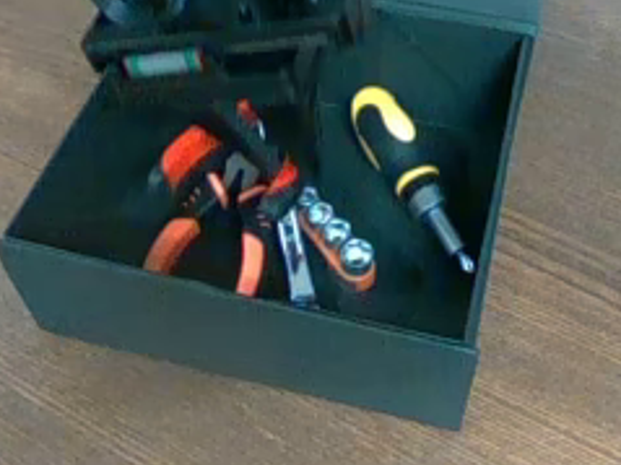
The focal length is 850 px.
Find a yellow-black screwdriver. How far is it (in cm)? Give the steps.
Pixel: (388, 133)
Endpoints: (362, 89), (463, 271)
Span in pixels = √((463 - 362)² + (271 - 89)²) = 208 px
Real span ≈ 11.4 cm
Distance from the camera = focal length · real span / span in pixels = 850 · 11.4 / 208 = 46.6 cm
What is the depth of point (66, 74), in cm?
52.0
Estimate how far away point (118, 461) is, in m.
0.366
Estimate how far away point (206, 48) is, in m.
0.303
